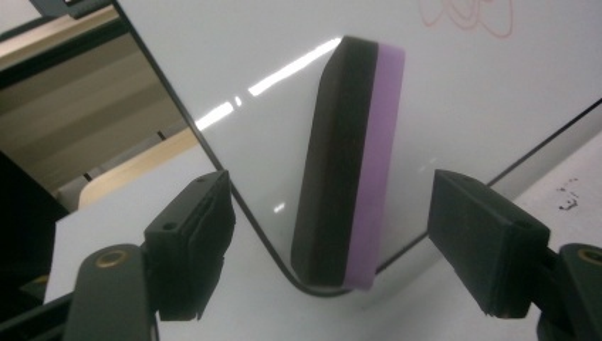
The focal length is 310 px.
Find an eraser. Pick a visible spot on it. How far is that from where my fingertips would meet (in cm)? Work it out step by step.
Where the fingertips would meet: at (327, 191), depth ≈ 11.4 cm
Eraser: at (351, 164), depth ≈ 12.9 cm
Forward = object depth − fingertip depth = 12.9 − 11.4 = 1.5 cm
Right of the fingertips ≈ 1.1 cm
Down from the fingertips ≈ -1.0 cm
Distance = √(forward² + right² + down²) = √(1.5² + 1.1² + (-1.0)²) = 2.1 cm
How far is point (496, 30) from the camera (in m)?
0.20
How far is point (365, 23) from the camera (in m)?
0.19
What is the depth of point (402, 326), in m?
0.18
